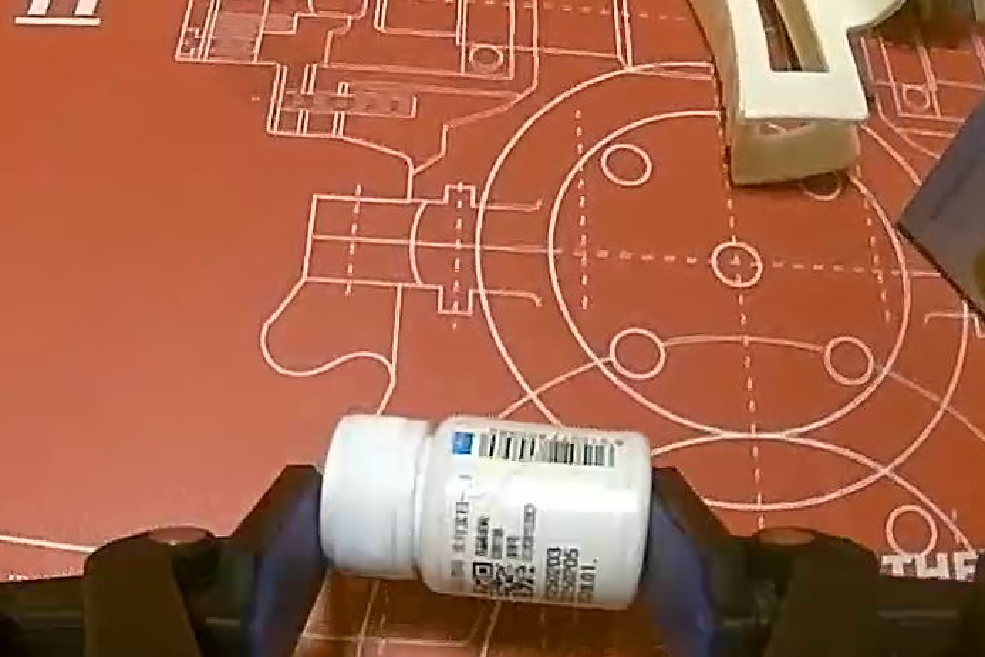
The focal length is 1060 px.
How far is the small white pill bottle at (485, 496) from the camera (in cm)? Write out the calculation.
Real span ≈ 2.5 cm
Edges: (476, 597), (492, 420)
Apparent span = √((492 - 476)² + (597 - 420)²) = 178 px
Depth = focal length · real span / apparent span = 1060 · 2.5 / 178 = 14.9 cm
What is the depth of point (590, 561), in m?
0.138
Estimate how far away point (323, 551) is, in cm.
14.1
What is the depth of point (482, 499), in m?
0.140
